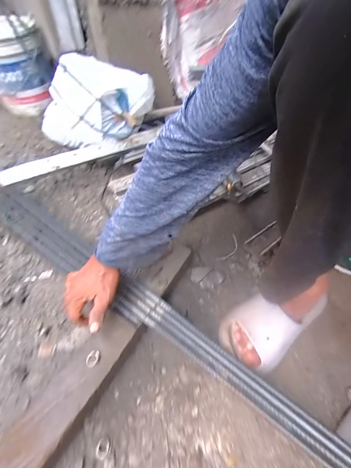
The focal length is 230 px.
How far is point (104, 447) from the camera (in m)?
0.37
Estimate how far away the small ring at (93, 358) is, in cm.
39.8
